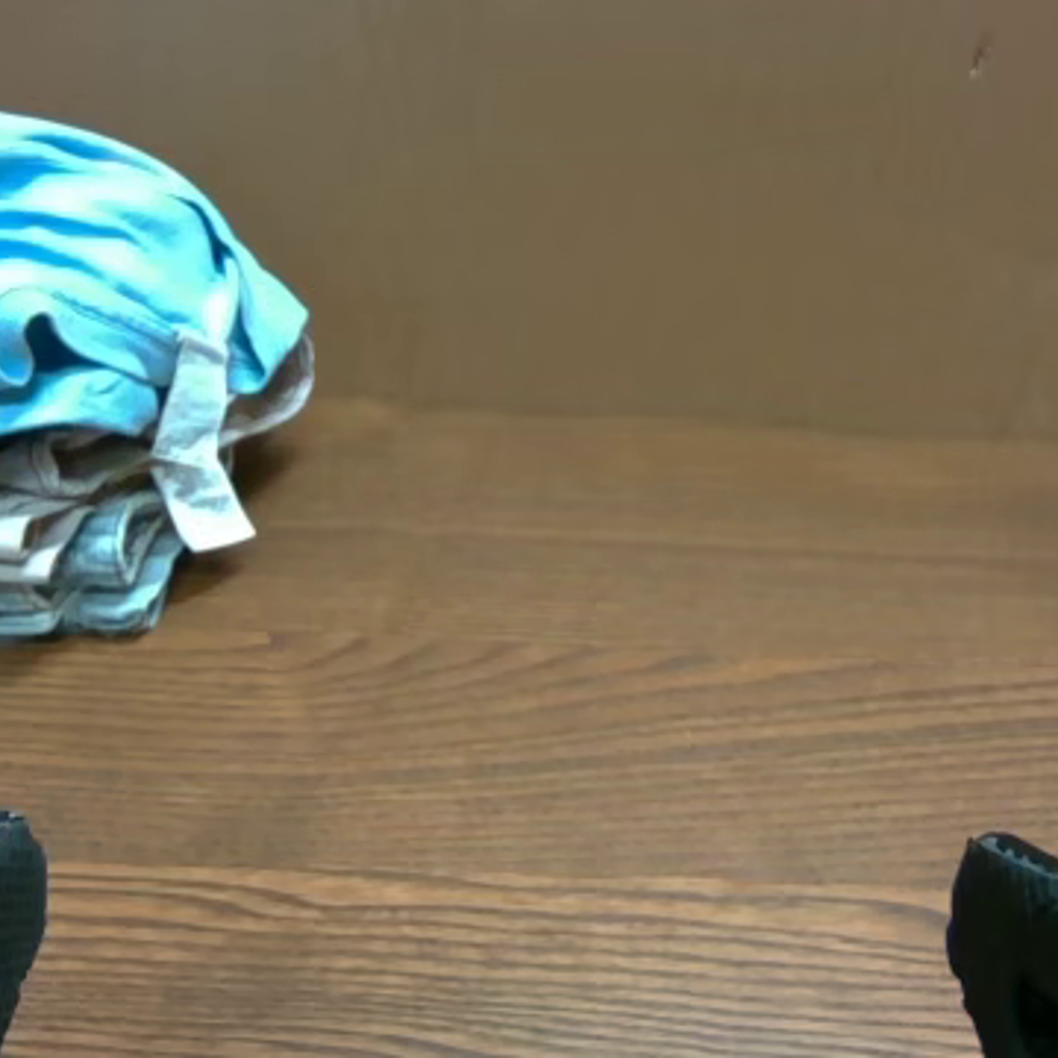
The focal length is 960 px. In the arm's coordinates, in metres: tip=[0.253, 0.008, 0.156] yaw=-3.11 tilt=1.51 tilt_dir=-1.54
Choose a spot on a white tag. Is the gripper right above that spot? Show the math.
White tag: pixel (201, 486)
Where the gripper would land: below the picture
Gap right in the picture ≈ -0.126 m
Gap up in the picture ≈ 0.311 m
Picture right, in the arm's axes = (cos(yaw), sin(yaw)) = (cos(-3.11), sin(-3.11)) = (-1.000, -0.032)
Picture up, in the arm's axes = (-sin(yaw), cos(yaw)) = (0.032, -1.000)
Move = gap right × picture right + gap up × picture up = -0.126 × (-1.000, -0.032) + 0.311 × (0.032, -1.000) = (0.136, -0.307) m
Goal = tip + move = (0.253, 0.008) + (0.136, -0.307) = (0.389, -0.299) m
Length of the move = √(0.136² + (-0.307)²) = 0.336 m
Lined up (within 0.02 m)? 0.336 ≥ 0.02, so no
